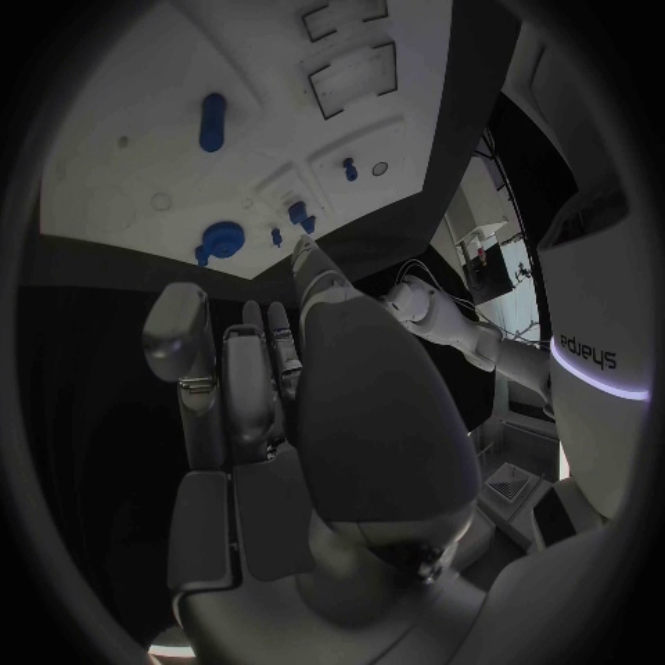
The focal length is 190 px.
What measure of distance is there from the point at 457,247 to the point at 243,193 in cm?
182.7

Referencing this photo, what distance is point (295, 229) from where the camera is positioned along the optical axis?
0.913 ft

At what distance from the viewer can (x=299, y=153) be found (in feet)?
0.511

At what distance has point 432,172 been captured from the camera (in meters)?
0.232

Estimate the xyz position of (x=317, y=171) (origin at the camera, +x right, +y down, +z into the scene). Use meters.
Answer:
(-0.011, -0.146, 0.182)

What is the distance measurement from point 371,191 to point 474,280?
1719 millimetres

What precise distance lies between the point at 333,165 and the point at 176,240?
0.680 ft

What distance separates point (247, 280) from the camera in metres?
0.384

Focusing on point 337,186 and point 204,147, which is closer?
point 204,147

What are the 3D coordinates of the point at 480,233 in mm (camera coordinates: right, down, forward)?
(1294, -671, 1186)

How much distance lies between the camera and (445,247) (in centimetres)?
127.2

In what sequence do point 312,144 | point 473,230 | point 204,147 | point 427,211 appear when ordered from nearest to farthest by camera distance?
point 204,147 < point 312,144 < point 427,211 < point 473,230

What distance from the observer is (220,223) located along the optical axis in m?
0.197

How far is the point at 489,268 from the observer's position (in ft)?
3.990

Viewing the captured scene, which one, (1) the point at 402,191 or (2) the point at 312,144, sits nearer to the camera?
(2) the point at 312,144

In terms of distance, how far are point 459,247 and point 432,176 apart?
1.590 m

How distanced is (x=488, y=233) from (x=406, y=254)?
1388 millimetres

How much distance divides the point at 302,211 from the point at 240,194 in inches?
3.17

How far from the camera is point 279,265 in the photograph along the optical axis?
1.239 feet

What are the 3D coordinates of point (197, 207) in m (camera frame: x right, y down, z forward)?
(-0.143, -0.110, 0.157)

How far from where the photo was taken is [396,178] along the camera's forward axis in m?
0.227

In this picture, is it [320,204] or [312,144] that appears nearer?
[312,144]

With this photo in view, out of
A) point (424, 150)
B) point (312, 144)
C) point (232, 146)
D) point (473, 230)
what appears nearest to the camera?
point (232, 146)
